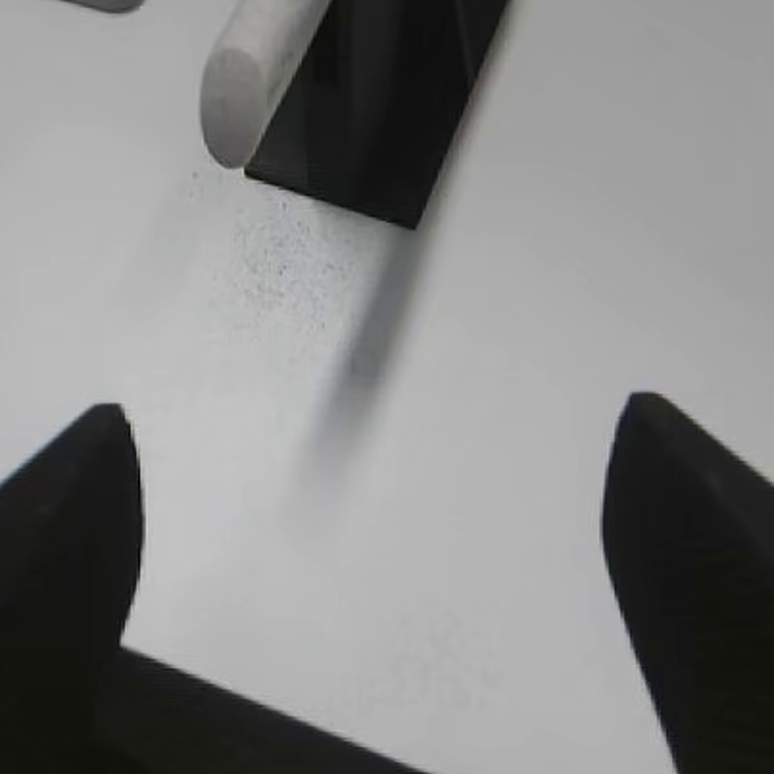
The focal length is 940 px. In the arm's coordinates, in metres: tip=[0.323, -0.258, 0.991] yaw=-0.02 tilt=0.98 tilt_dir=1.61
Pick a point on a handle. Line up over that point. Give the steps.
Handle: pixel (256, 58)
Going straight down, the gripper lands at: (422, 706)
Error right in the picture: about -0.034 m
Error up in the picture: about 0.132 m
Picture right, in the arm's axes = (cos(yaw), sin(yaw)) = (cos(-0.02), sin(-0.02)) = (1.000, -0.020)
Picture up, in the arm's axes = (-sin(yaw), cos(yaw)) = (0.020, 1.000)
Move = error right * picture right + error up * picture up = -0.034 * (1.000, -0.020) + 0.132 * (0.020, 1.000) = (-0.031, 0.133) m
Goal = tip + move = (0.323, -0.258) + (-0.031, 0.133) = (0.292, -0.125) m
Length of the move = sqrt((-0.031)^2 + 0.133^2) = 0.137 m
Lined up before the move (within 0.02 m)? 0.137 >= 0.02, so no
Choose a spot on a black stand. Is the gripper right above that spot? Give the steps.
Black stand: pixel (358, 139)
Going straight down, the gripper lands at: (422, 706)
Error right in the picture: about -0.017 m
Error up in the picture: about 0.200 m
Picture right, in the arm's axes = (cos(yaw), sin(yaw)) = (cos(-0.02), sin(-0.02)) = (1.000, -0.020)
Picture up, in the arm's axes = (-sin(yaw), cos(yaw)) = (0.020, 1.000)
Move = error right * picture right + error up * picture up = -0.017 * (1.000, -0.020) + 0.200 * (0.020, 1.000) = (-0.013, 0.200) m
Goal = tip + move = (0.323, -0.258) + (-0.013, 0.200) = (0.310, -0.058) m
Length of the move = sqrt((-0.013)^2 + 0.200^2) = 0.200 m
Lined up (within 0.02 m)? 0.200 >= 0.02, so no
